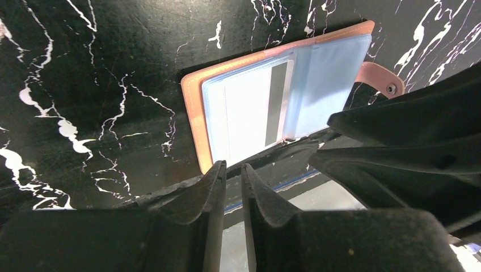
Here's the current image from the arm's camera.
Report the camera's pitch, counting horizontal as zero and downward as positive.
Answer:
36 degrees
